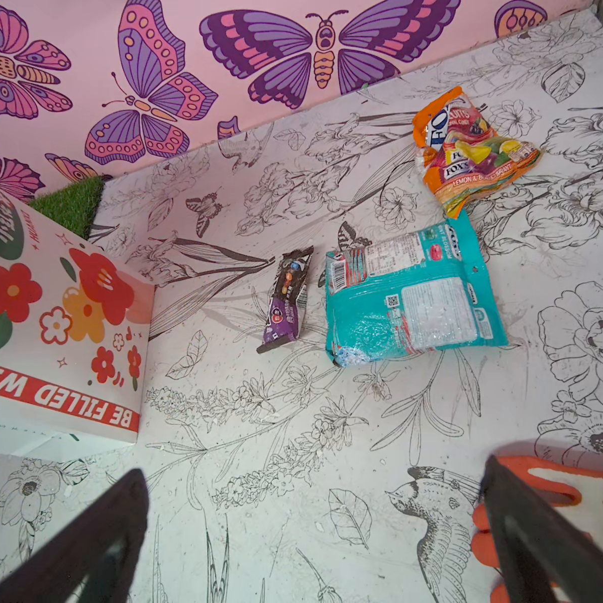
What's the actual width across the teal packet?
roughly 0.114 m

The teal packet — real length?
I'd put the teal packet at 0.164 m.

